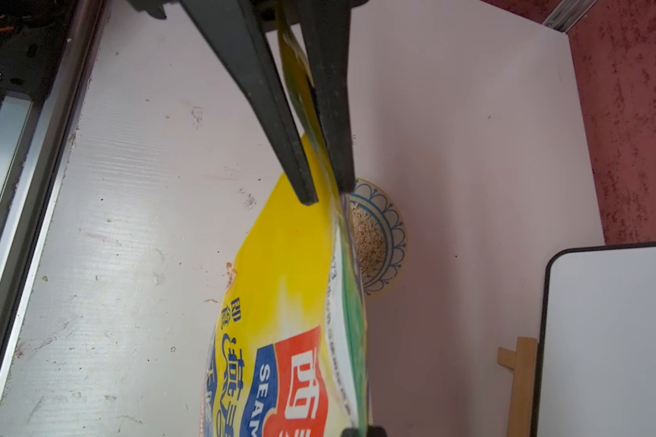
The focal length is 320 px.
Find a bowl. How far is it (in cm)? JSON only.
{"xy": [397, 233], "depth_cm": 34.2}
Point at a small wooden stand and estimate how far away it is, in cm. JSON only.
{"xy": [518, 430], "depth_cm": 32.7}
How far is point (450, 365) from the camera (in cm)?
37.7
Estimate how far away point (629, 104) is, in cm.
50.8
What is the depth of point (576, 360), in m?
0.330
